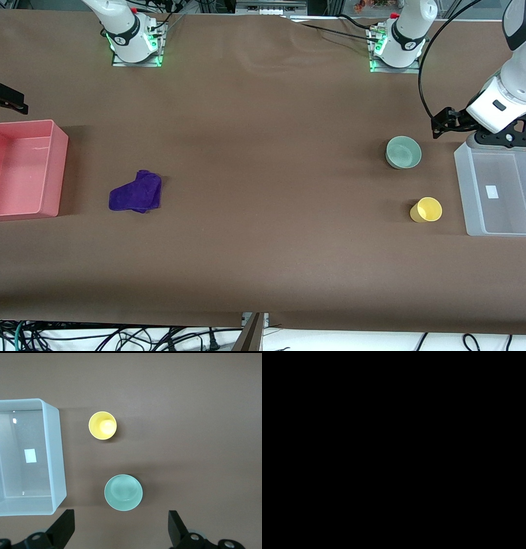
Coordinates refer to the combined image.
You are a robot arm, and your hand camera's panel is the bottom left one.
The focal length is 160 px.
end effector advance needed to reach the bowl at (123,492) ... 36.5cm
